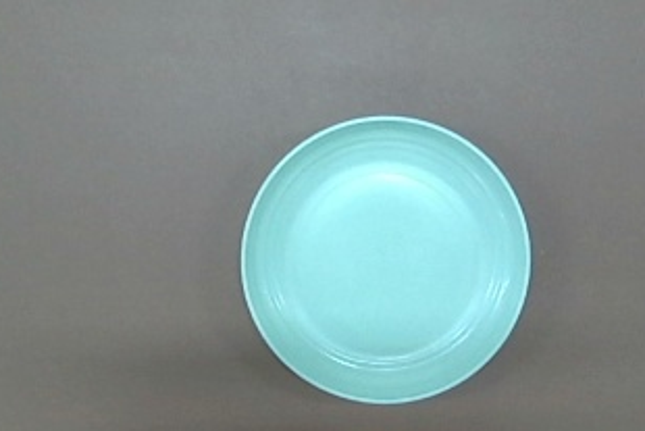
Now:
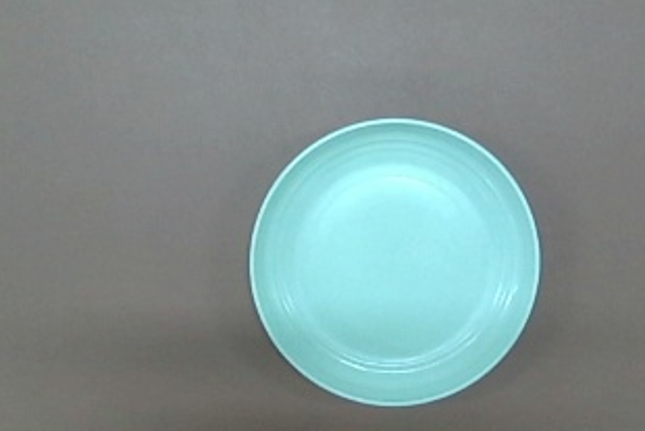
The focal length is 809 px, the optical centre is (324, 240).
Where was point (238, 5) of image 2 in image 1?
[226, 6]
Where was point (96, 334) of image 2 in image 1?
[89, 335]
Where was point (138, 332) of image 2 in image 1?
[131, 333]
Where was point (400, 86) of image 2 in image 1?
[388, 84]
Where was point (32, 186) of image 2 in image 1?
[23, 189]
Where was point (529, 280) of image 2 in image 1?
[520, 275]
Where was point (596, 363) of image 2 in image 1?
[589, 358]
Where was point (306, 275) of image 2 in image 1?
[298, 274]
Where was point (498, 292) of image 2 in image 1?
[489, 288]
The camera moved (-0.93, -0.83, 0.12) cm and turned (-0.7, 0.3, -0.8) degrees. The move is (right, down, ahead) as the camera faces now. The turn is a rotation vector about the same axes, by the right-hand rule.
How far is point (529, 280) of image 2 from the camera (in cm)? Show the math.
Same point in image 1: (520, 275)
Lens distortion: small
Without the rotation = (520, 275) rotated by (0.7, -0.3, 0.8) degrees = (515, 268)
Shift in x = 515 - 529 = -14 px
Pixels from centre = 515 - 324 = 191 px
Depth = (focal length * move right - pixels from centre * move ahead) / shift = (809 * (-0.93) - 191 * 0.12) / (-14) = (-752.37 - 22.92) / (-14) = -775.29 / (-14) = 55.4 cm
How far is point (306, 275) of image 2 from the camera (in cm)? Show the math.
Same point in image 1: (298, 274)
Lens distortion: small
Without the rotation = (298, 274) rotated by (0.7, -0.3, 0.8) degrees = (293, 264)
Shift in x = 293 - 306 = -13 px
Pixels from centre = 293 - 324 = -31 px
Depth = (focal length * move right - pixels from centre * move ahead) / shift = (809 * (-0.93) - (-31) * 0.12) / (-13) = (-752.37 - (-3.72)) / (-13) = -748.65 / (-13) = 57.6 cm
